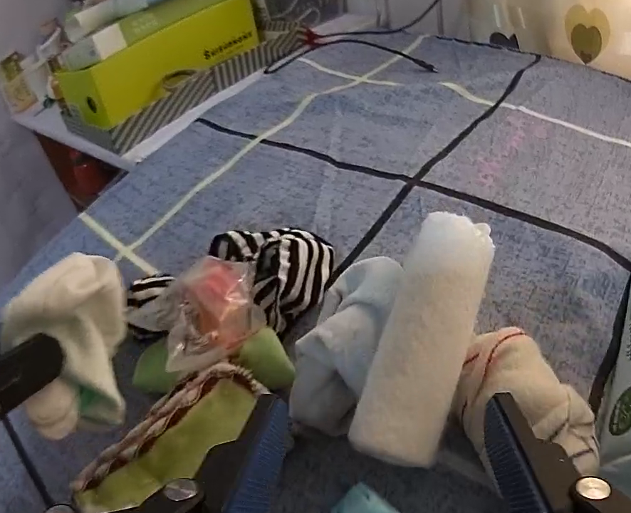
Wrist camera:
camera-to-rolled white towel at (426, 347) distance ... 15.9 centimeters
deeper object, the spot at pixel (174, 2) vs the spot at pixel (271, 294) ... the spot at pixel (174, 2)
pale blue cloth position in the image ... (340, 347)
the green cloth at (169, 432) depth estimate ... 17.0 centimeters
